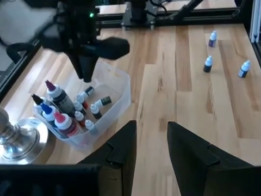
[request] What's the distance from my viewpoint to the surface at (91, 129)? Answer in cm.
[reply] about 38.7cm
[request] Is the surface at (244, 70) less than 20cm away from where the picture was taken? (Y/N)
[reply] N
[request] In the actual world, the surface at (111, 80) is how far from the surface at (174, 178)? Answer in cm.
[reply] about 30.8cm
